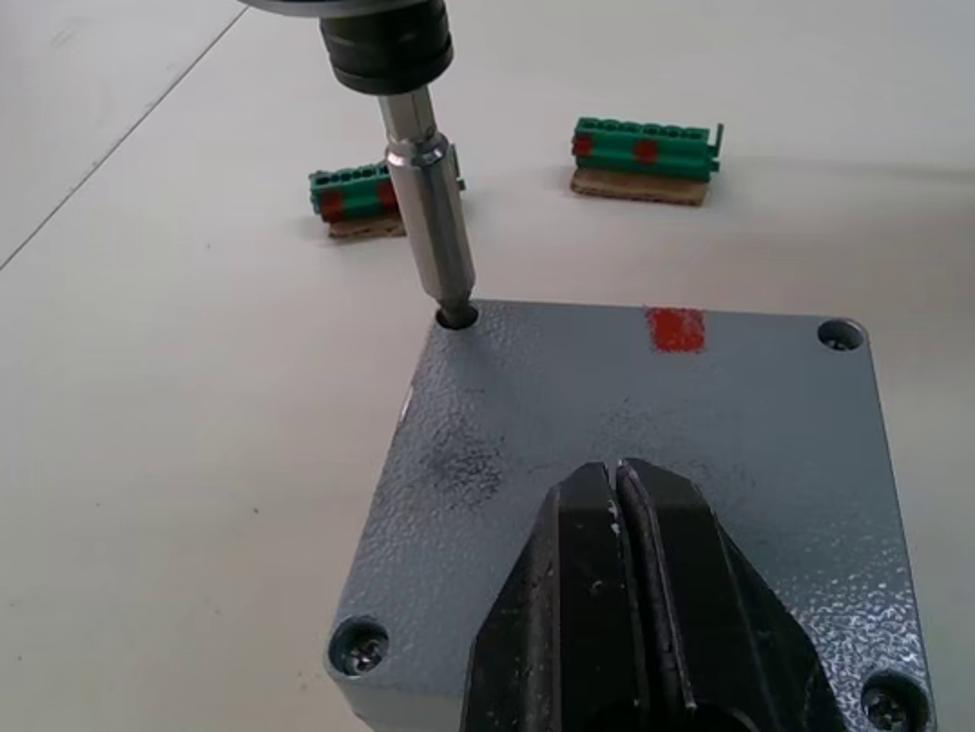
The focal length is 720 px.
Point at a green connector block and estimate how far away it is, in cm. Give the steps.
Location: (613, 145)
Endpoints: (572, 145), (717, 153)
Span in the image = √((717 − 572)² + (153 − 145)²) = 145 px
Real span ≈ 4.7 cm
Distance = focal length × real span ÷ span in the image = 720 × 4.7 ÷ 145 = 23.3 cm
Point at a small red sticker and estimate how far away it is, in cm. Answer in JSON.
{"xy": [675, 327], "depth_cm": 12.7}
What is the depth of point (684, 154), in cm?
22.9
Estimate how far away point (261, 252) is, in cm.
23.5
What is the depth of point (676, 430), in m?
0.113
